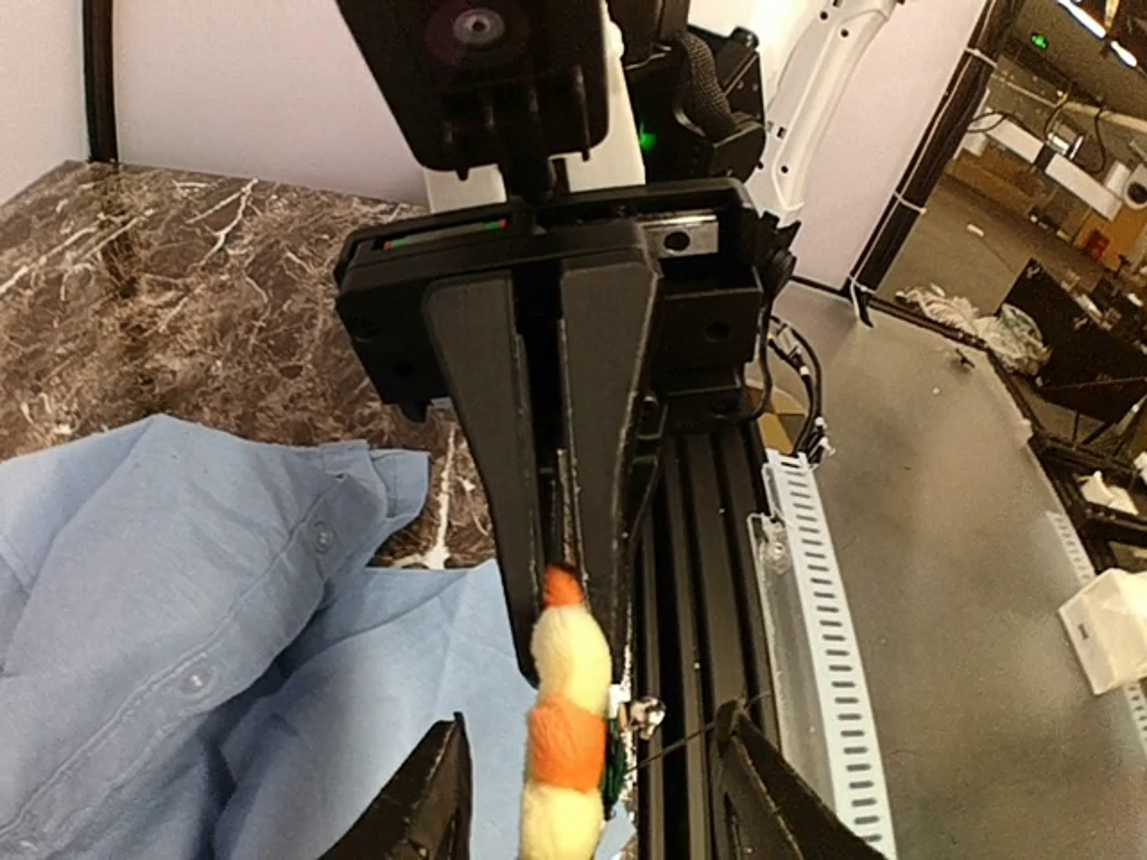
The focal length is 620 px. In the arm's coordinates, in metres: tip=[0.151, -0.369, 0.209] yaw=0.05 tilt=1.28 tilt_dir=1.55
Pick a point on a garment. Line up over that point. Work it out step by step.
Garment: pixel (221, 685)
Spot straight below the gripper: (578, 753)
Gap right in the picture ≈ -0.100 m
Gap up in the picture ≈ 0.039 m
Picture right, in the arm's axes = (cos(yaw), sin(yaw)) = (cos(0.05), sin(0.05)) = (0.999, 0.050)
Picture up, in the arm's axes = (-sin(yaw), cos(yaw)) = (-0.050, 0.999)
Move = gap right · picture right + gap up · picture up = -0.100 · (0.999, 0.050) + 0.039 · (-0.050, 0.999) = (-0.102, 0.034) m
New position = tip + move = (0.151, -0.369) + (-0.102, 0.034) = (0.049, -0.335) m
Distance to move = √((-0.102)² + 0.034²) = 0.108 m
Lined up before the move (within 0.02 m)? 0.108 ≥ 0.02, so no
